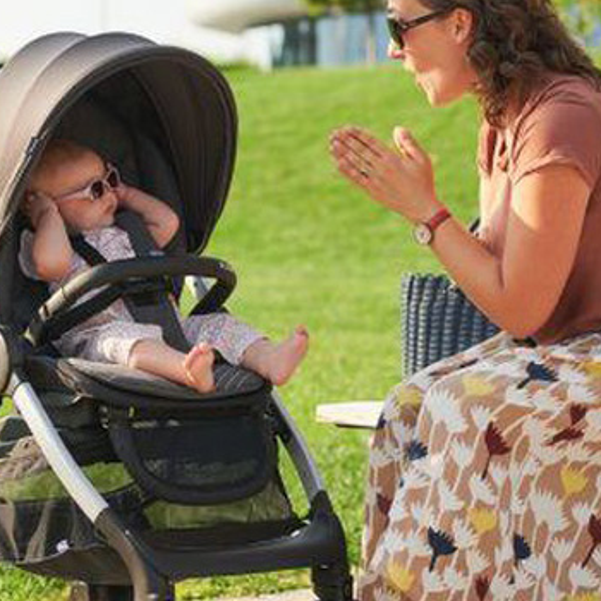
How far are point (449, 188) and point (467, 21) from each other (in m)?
21.1

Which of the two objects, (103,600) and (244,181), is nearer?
(103,600)

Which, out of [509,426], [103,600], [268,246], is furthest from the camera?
[268,246]

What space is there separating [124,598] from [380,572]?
2.93 ft

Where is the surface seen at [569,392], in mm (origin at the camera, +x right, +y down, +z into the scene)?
(515, 176, 4293)

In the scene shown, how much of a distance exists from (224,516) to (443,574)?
0.48 meters

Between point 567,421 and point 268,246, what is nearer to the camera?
point 567,421

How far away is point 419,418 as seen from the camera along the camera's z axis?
14.4ft

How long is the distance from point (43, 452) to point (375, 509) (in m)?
0.69

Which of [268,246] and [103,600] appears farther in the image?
[268,246]

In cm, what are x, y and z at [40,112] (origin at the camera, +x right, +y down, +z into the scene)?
(-54, -39, 459)

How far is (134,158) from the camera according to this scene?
514 centimetres

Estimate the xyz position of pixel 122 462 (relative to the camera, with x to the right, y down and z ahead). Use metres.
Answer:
(-0.35, 0.32, 4.42)

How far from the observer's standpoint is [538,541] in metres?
4.39

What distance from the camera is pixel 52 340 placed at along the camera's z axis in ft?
15.3

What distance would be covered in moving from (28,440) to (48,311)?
0.28m

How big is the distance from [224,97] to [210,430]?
887mm

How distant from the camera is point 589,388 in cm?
430

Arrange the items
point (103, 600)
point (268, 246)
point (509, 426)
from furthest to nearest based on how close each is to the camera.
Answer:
point (268, 246) → point (103, 600) → point (509, 426)

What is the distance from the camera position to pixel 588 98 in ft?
14.5

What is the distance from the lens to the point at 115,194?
4.93 metres

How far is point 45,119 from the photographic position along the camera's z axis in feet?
14.9

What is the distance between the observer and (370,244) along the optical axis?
2344 cm
